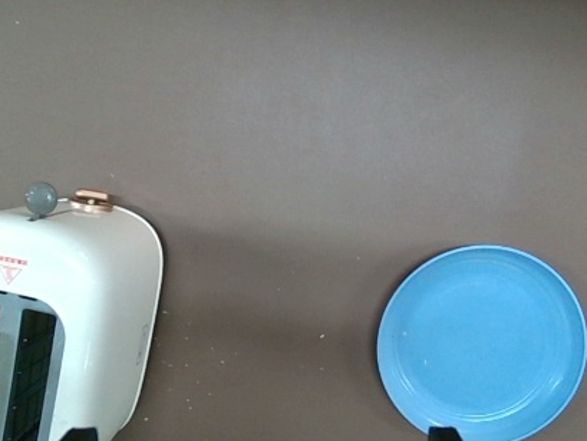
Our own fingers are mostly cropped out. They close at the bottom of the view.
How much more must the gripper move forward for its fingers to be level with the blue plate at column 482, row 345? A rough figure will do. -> 0.37 metres
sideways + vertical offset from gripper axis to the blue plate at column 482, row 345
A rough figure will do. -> 0.19 metres to the right, 0.08 metres down
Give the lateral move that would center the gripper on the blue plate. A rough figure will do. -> 0.19 metres to the right
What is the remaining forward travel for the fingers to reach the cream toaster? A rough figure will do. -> 0.22 metres
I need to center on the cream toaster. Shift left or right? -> Left
